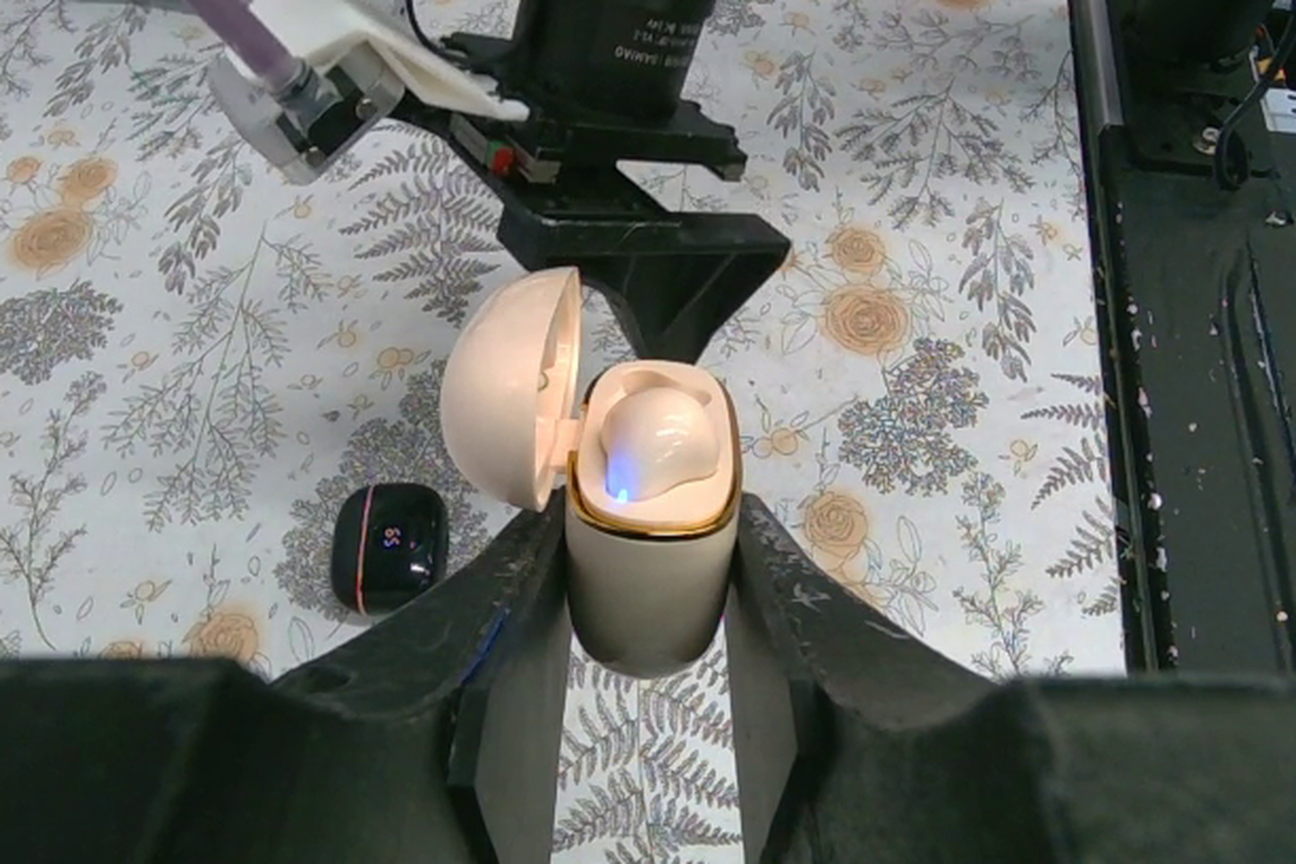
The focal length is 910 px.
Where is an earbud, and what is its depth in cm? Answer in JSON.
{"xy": [659, 441], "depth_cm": 11.3}
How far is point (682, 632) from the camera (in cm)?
11.7
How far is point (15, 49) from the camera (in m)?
0.536
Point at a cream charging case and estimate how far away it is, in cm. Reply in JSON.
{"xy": [646, 547], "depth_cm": 10.8}
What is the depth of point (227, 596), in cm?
36.6
